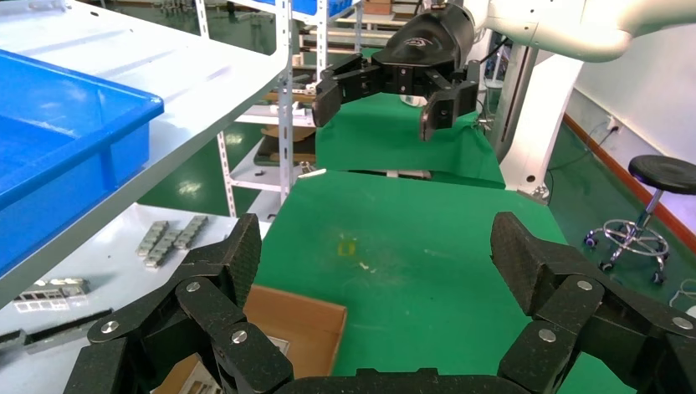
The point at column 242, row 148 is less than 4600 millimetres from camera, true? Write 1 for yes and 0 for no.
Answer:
1
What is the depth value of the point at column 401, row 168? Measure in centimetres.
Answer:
About 141.2 centimetres from the camera.
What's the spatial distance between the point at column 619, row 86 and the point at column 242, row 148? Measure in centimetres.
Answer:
Estimated: 297.1 centimetres.
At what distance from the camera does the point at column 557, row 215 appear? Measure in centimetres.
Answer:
I'd say 230.6 centimetres.
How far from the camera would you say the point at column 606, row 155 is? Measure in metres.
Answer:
About 2.859 metres from the camera.
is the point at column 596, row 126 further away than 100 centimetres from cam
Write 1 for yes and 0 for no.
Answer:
1
